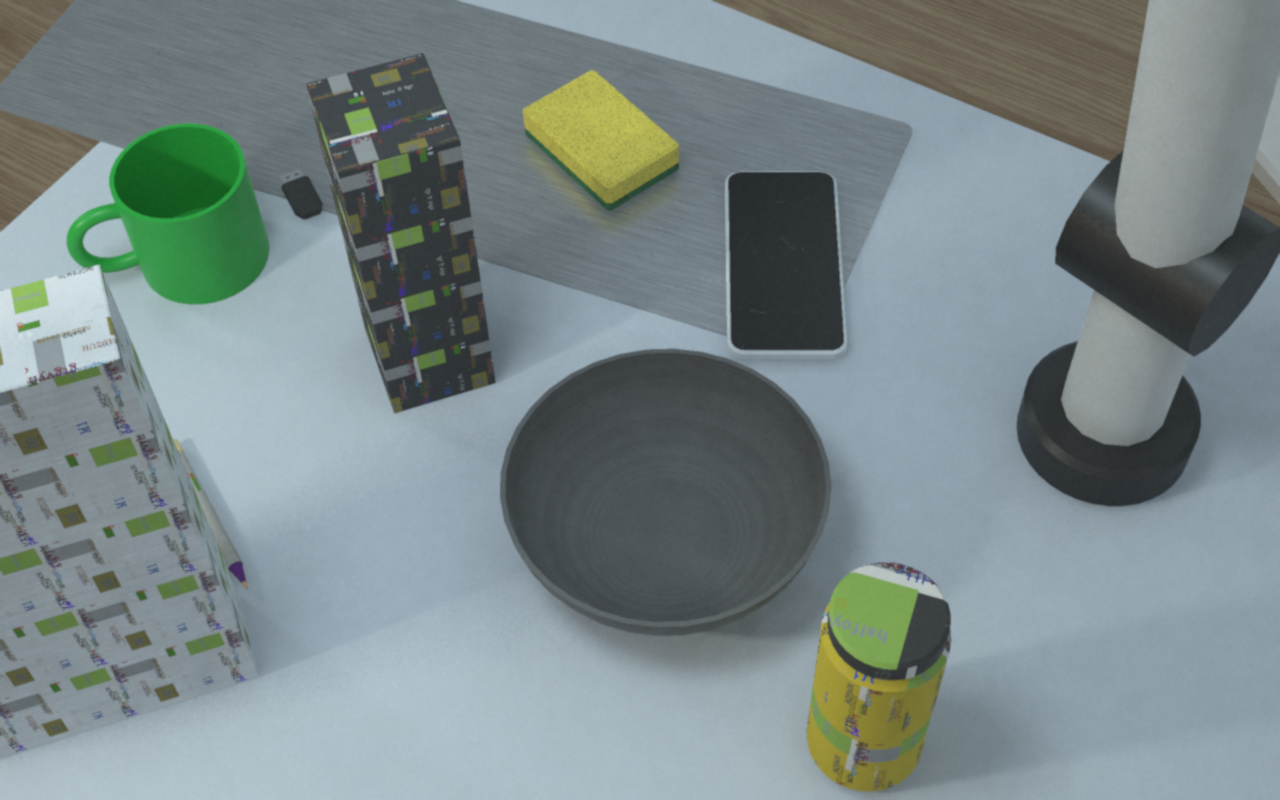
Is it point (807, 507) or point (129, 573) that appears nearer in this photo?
point (129, 573)

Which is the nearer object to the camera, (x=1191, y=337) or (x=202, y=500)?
(x=1191, y=337)

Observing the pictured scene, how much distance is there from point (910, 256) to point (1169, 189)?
322 millimetres

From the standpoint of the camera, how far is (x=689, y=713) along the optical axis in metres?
0.921

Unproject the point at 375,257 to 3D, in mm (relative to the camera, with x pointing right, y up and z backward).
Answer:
(-143, 77, -926)

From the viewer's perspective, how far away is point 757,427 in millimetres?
992

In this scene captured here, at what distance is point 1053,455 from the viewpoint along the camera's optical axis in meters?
0.977

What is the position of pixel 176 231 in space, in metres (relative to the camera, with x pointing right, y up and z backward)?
(-0.280, 0.102, -1.036)

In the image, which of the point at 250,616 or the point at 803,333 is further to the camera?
the point at 803,333

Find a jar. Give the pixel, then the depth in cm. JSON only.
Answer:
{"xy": [877, 675], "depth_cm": 78.7}

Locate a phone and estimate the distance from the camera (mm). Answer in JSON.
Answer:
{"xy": [784, 266], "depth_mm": 1090}

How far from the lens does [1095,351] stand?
92.9cm

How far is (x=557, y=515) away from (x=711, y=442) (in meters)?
0.102

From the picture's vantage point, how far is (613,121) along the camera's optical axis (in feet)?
3.756

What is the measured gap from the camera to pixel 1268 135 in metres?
1.752

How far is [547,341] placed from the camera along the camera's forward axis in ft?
3.512

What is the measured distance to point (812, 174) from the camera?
1.136 metres

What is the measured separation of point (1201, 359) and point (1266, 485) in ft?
0.309

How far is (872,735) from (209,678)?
13.99 inches
